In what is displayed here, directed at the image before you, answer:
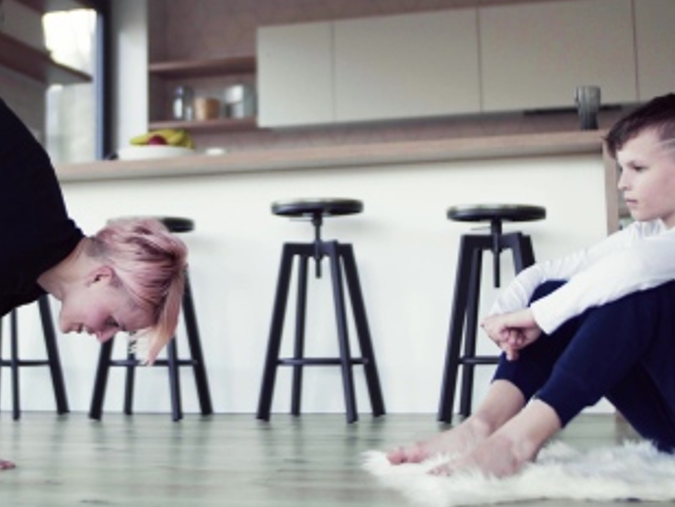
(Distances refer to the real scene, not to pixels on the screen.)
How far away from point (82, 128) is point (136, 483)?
444 centimetres

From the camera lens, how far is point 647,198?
6.11ft

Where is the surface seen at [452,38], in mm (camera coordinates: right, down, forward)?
(627, -1180, 5921)

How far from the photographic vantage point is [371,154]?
3.46m

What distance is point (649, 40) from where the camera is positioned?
5.73 metres

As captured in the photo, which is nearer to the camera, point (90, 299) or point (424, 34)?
point (90, 299)

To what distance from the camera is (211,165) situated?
11.8 feet

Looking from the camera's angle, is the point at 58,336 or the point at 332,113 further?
the point at 332,113

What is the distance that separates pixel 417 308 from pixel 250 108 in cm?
299

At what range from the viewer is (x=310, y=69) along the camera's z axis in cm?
608

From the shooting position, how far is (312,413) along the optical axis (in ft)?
11.8

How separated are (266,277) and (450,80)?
260 cm

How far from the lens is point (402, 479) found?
176cm

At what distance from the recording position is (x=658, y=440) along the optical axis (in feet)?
6.36

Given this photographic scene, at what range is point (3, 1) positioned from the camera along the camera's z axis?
456cm

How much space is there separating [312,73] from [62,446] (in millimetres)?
3941

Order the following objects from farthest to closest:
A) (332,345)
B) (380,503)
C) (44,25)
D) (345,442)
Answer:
(44,25) → (332,345) → (345,442) → (380,503)

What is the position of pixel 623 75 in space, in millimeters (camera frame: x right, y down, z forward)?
(1486, -931, 5743)

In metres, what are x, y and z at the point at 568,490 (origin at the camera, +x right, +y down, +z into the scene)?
(0.33, 0.34, 1.61)

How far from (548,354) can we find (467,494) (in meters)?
0.42

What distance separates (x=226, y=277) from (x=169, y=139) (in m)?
0.62

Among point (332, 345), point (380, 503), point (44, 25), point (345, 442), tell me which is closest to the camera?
point (380, 503)

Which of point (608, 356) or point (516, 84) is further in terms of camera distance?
point (516, 84)
